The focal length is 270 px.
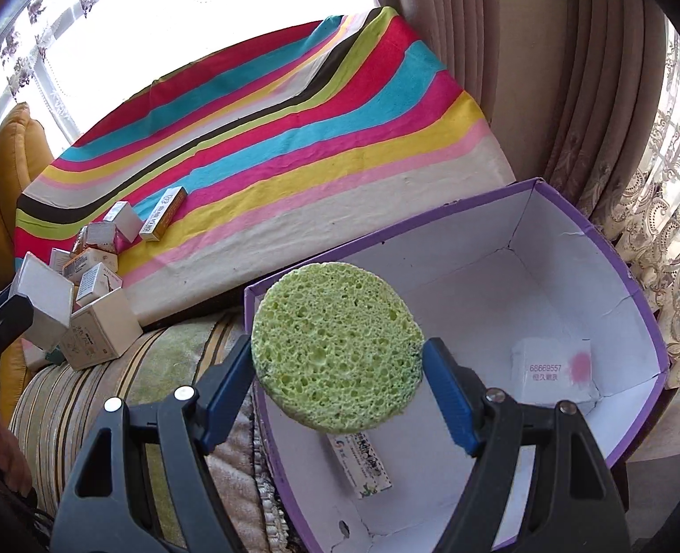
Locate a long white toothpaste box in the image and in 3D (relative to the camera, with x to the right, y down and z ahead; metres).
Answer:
(165, 212), at (-0.207, -0.073, 0.267)

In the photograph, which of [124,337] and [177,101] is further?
[177,101]

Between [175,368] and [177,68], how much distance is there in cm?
70.3

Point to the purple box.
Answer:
[643, 301]

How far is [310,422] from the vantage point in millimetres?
85

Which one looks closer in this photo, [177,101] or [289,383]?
[289,383]

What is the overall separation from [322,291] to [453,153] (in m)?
0.236

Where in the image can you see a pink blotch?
(580,367)

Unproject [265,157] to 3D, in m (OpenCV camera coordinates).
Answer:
(-0.094, -0.149, 0.309)

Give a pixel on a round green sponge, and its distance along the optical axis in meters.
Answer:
(335, 345), 0.100 meters

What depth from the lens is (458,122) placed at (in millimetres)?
258

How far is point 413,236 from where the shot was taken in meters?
0.218

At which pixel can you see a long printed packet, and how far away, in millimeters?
(364, 469), 189 millimeters

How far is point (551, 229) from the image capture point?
21.6 centimetres

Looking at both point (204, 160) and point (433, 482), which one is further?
point (204, 160)

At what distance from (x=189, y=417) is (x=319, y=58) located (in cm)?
55.0

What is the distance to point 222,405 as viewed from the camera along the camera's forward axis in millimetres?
73

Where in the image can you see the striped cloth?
[293,123]

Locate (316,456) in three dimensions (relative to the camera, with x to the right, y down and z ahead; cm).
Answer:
(-2.2, 16.2, 20.6)

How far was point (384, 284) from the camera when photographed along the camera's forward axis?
120 mm

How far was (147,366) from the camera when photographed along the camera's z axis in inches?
6.28

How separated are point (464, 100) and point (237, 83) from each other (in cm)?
52.2

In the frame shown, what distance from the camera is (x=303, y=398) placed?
0.292 feet
